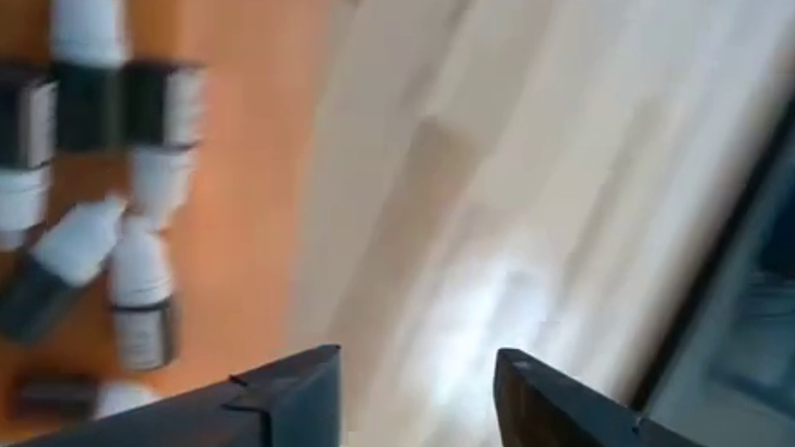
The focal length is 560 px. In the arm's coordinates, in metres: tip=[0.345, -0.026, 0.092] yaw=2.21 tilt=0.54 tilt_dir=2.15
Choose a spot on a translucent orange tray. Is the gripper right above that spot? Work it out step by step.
Translucent orange tray: at (242, 169)
Spot straight below the gripper: (246, 227)
Offset right in the image: about 0.001 m
Offset up in the image: about 0.021 m
Image right, in the arm's axes = (cos(yaw), sin(yaw)) = (cos(2.21), sin(2.21)) = (-0.597, 0.803)
Image up, in the arm's axes = (-sin(yaw), cos(yaw)) = (-0.803, -0.597)
Move = offset right * image right + offset up * image up = 0.001 * (-0.597, 0.803) + 0.021 * (-0.803, -0.597) = (-0.017, -0.012) m
Goal = tip + move = (0.345, -0.026) + (-0.017, -0.012) = (0.328, -0.038) m
Distance to move = sqrt((-0.017)^2 + (-0.012)^2) = 0.021 m
Lined up (within 0.02 m)? 0.021 >= 0.02, so no
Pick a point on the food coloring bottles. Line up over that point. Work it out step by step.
Food coloring bottles: at (86, 109)
Spot straight below the gripper: (246, 227)
Offset right in the image: about -0.044 m
Offset up in the image: about 0.044 m
Image right, in the arm's axes = (cos(yaw), sin(yaw)) = (cos(2.21), sin(2.21)) = (-0.597, 0.803)
Image up, in the arm's axes = (-sin(yaw), cos(yaw)) = (-0.803, -0.597)
Move = offset right * image right + offset up * image up = -0.044 * (-0.597, 0.803) + 0.044 * (-0.803, -0.597) = (-0.009, -0.062) m
Goal = tip + move = (0.345, -0.026) + (-0.009, -0.062) = (0.336, -0.088) m
Distance to move = sqrt((-0.009)^2 + (-0.062)^2) = 0.063 m
Lined up already (within 0.02 m)? 0.063 >= 0.02, so no
